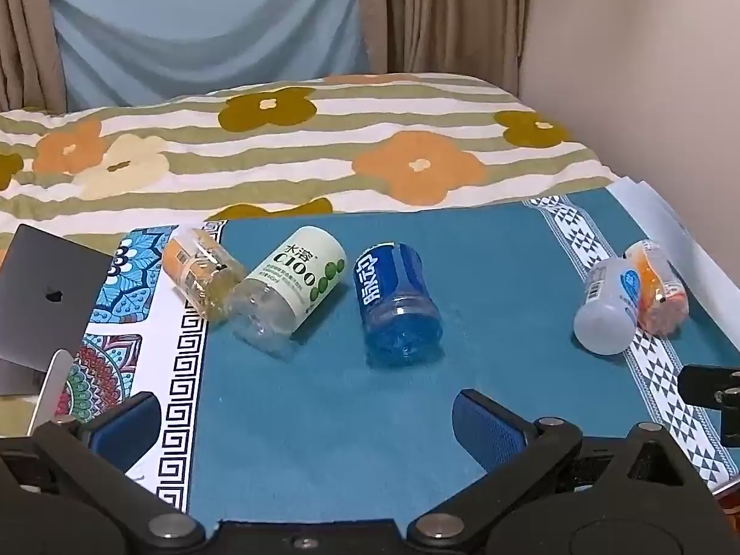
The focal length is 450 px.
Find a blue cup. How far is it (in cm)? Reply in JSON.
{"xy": [398, 302], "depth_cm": 33.9}
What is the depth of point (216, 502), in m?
0.298
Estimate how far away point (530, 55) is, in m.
1.251
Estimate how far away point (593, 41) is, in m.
0.925
